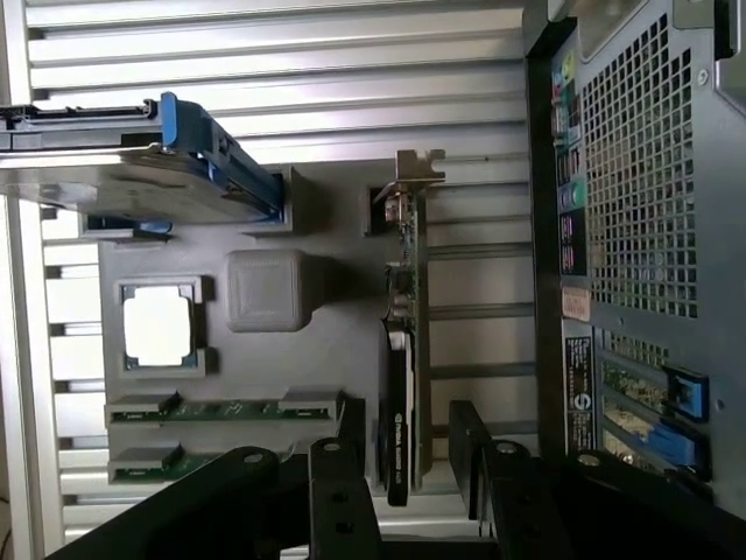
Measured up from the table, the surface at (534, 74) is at 0.8 inches.
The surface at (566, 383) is 0.7 inches above the table.
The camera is 12.0 inches above the table.
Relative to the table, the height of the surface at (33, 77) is 0.0 inches.
